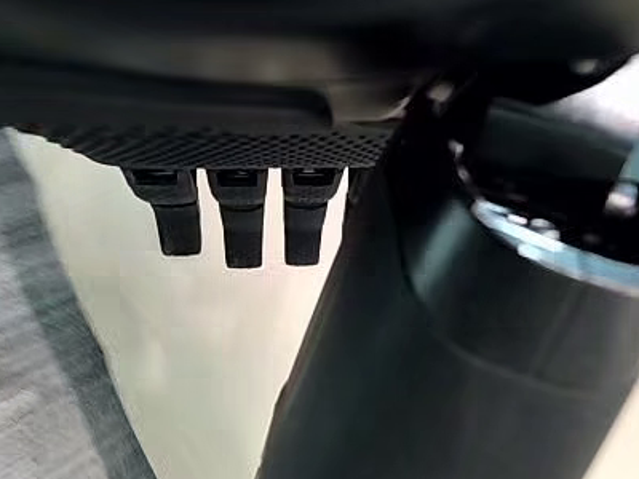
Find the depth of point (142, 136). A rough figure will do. approx. 0.08 meters
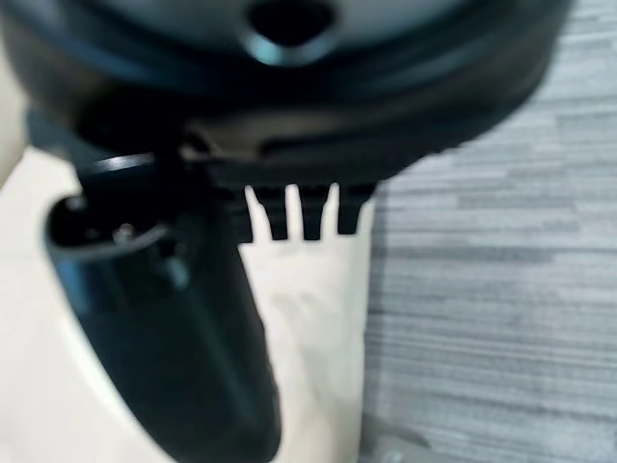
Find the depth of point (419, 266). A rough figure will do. approx. 0.63 meters
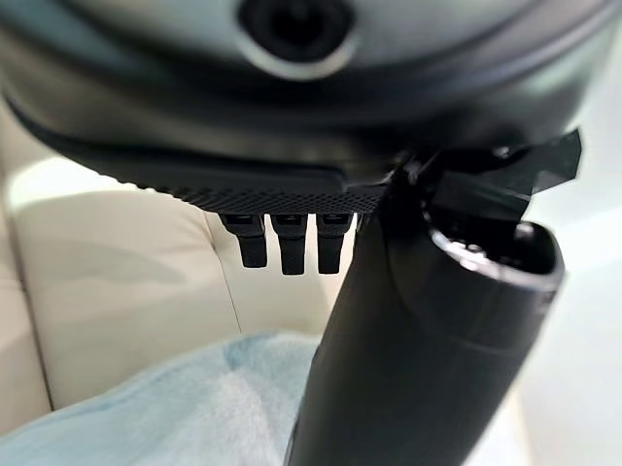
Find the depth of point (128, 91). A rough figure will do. approx. 0.04 meters
